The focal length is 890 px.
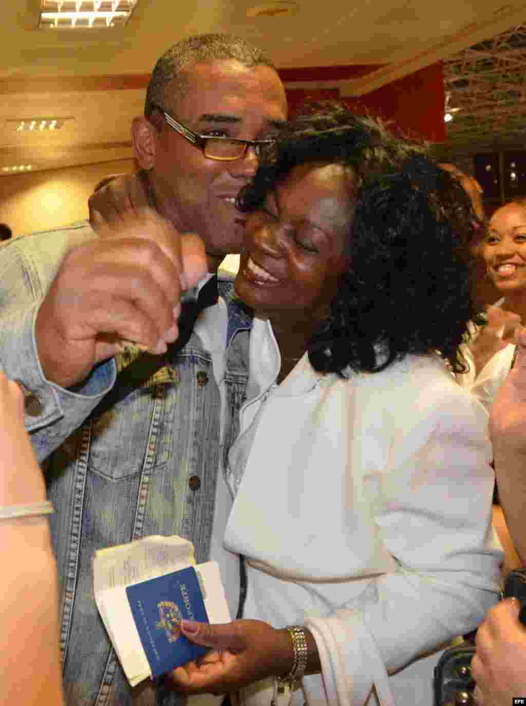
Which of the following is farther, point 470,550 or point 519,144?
point 519,144

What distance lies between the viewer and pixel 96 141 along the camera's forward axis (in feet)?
41.0

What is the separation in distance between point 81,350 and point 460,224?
112 centimetres

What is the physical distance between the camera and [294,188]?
77.5 inches

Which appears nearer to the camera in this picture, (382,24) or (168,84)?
(168,84)

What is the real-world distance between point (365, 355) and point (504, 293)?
253 cm

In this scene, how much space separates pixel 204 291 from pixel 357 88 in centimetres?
685

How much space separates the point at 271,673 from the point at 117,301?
40.9 inches

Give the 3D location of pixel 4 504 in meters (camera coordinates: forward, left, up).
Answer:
(0.70, 0.20, -0.12)

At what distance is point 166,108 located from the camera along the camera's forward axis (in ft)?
7.52

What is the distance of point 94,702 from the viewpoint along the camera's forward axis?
1.78 meters

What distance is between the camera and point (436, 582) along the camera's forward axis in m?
1.78

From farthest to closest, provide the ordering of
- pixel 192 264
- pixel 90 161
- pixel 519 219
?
pixel 90 161 → pixel 519 219 → pixel 192 264

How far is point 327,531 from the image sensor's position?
71.0 inches

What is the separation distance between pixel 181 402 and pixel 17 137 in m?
10.5

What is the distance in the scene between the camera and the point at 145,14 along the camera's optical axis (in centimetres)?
614

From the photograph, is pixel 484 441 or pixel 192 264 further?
pixel 484 441

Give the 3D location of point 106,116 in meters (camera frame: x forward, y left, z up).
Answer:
(10.40, 1.83, 2.77)

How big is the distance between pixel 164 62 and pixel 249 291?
2.56ft

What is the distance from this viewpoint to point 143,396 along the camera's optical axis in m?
1.86

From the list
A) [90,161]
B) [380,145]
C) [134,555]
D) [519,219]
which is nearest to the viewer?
[134,555]

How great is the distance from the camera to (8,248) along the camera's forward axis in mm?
1738

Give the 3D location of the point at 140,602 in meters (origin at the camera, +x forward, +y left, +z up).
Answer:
(1.64, 0.23, -0.46)
